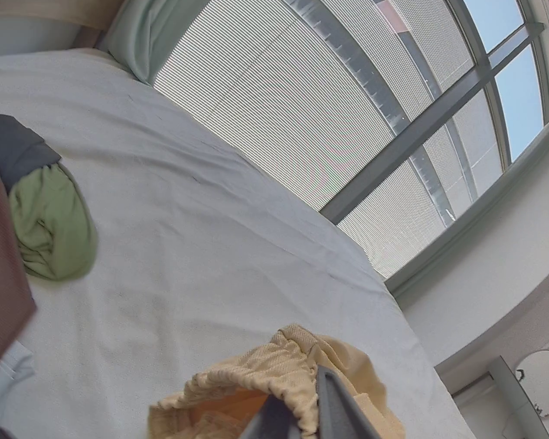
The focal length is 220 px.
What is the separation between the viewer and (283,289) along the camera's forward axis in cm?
45.3

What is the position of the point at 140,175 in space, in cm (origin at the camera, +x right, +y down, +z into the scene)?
(-25.1, -8.6, 39.8)

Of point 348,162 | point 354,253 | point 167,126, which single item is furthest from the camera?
point 348,162

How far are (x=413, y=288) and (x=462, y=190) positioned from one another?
3.271ft

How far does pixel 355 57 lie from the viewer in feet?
3.433

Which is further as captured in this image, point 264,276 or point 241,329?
point 264,276

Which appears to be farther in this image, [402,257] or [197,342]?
[402,257]

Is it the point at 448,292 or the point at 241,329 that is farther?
the point at 448,292

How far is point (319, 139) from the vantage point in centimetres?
129.2

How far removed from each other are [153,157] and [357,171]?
129.4 cm

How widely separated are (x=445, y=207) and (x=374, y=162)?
2.780ft

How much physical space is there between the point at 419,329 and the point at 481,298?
0.602 metres

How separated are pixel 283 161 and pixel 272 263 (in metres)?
0.933

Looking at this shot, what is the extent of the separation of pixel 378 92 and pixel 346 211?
2.547 feet

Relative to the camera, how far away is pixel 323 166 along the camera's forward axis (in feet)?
4.585

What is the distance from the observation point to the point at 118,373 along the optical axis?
155mm

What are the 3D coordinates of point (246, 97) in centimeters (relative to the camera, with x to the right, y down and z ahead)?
(-14.8, -61.5, 108.6)

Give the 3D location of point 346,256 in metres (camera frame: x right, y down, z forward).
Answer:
(0.355, 0.177, 1.059)

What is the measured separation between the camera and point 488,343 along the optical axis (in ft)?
4.484

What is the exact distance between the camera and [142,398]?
0.496 ft

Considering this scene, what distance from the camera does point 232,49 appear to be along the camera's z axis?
3.082ft

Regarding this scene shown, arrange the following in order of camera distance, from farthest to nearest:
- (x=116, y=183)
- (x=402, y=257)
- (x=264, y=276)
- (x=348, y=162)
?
(x=402, y=257) → (x=348, y=162) → (x=264, y=276) → (x=116, y=183)

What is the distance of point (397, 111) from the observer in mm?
1259
